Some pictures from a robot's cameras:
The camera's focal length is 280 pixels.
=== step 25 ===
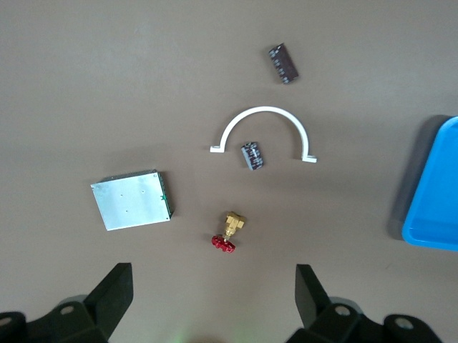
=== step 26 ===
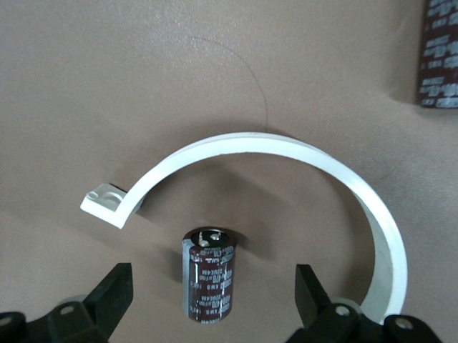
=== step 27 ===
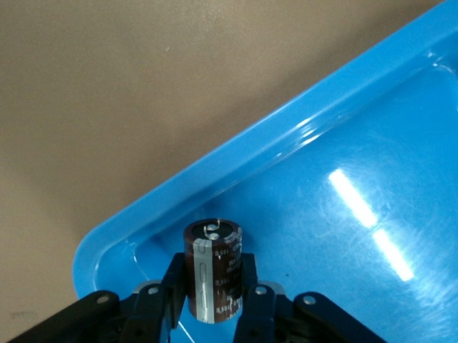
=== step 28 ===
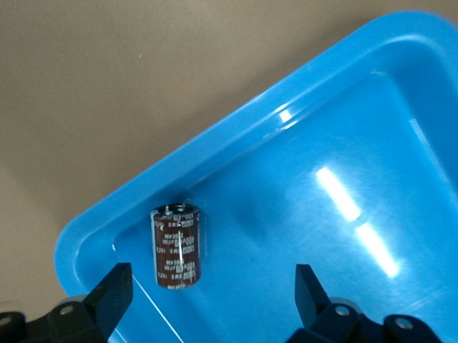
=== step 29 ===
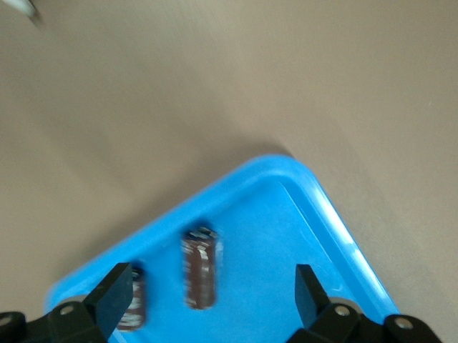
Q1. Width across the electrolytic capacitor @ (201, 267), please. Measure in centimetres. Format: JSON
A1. {"value_cm": 2.5}

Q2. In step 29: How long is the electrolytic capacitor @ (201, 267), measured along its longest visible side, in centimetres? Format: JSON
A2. {"value_cm": 6.7}

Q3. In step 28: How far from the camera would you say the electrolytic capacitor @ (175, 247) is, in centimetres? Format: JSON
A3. {"value_cm": 16.3}

